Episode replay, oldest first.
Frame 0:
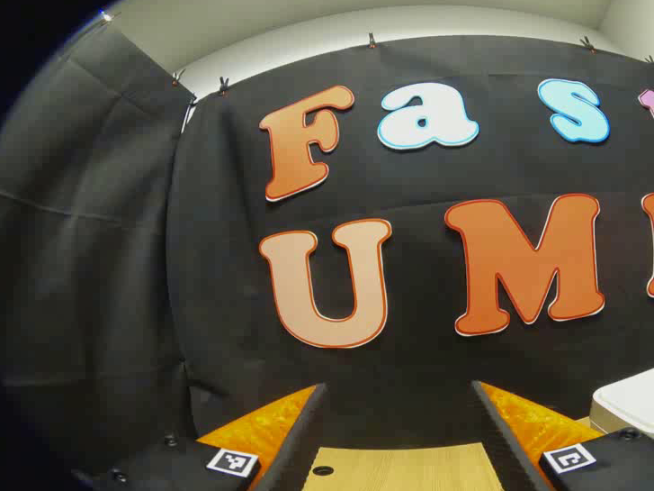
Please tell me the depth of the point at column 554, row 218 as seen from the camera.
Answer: 0.453 m
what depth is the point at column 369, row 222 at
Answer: 0.570 m
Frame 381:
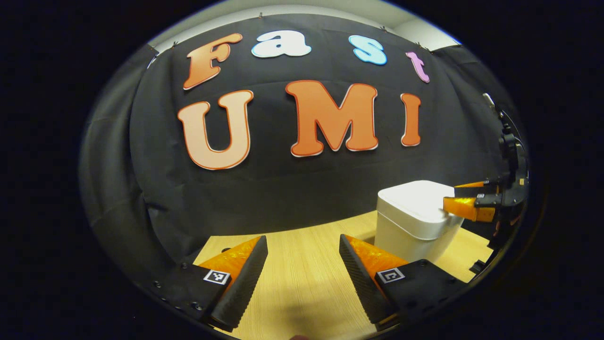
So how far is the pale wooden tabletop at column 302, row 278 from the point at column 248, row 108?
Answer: 0.641 m
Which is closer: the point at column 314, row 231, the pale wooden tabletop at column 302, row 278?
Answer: the pale wooden tabletop at column 302, row 278
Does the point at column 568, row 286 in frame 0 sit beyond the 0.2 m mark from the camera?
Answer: yes
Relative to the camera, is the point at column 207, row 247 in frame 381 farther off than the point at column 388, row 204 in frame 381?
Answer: yes
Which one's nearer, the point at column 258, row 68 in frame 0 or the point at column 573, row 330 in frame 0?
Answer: the point at column 573, row 330 in frame 0
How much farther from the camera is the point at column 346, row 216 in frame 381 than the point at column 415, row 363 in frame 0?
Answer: 0.144 m
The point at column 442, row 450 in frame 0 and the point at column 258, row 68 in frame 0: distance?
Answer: 1.358 m
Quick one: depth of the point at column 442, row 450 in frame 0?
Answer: 0.453 m
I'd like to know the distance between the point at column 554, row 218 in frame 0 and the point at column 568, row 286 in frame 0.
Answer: 0.168 m
